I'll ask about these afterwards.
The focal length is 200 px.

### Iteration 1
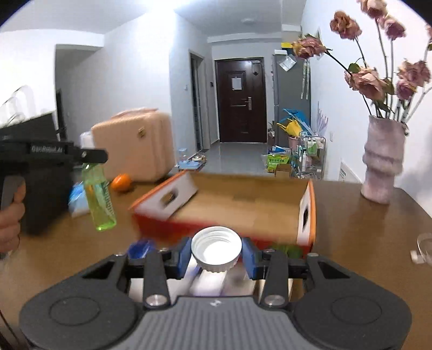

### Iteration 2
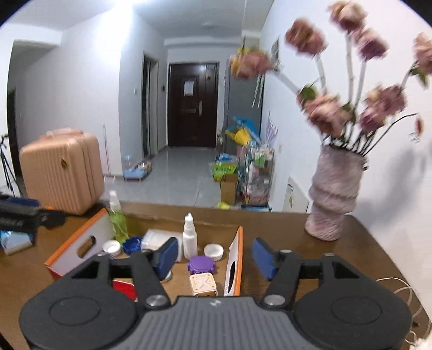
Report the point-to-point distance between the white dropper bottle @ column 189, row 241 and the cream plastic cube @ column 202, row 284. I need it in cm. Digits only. 10
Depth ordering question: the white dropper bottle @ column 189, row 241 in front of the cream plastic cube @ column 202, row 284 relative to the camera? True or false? False.
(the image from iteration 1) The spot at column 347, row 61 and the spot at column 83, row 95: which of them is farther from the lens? spot at column 83, row 95
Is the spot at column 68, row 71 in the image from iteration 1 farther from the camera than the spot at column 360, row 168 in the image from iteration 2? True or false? True.
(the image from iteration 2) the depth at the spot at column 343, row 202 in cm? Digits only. 41
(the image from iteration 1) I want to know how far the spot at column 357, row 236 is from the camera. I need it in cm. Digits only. 33
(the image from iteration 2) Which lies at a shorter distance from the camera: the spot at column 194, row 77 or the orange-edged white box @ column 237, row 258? orange-edged white box @ column 237, row 258
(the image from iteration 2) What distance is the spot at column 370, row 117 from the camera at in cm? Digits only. 26
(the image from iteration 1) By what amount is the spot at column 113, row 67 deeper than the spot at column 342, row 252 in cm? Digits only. 221
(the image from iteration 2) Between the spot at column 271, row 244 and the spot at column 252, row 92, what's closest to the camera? spot at column 271, row 244
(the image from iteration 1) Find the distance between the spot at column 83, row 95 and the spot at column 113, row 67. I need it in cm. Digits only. 94
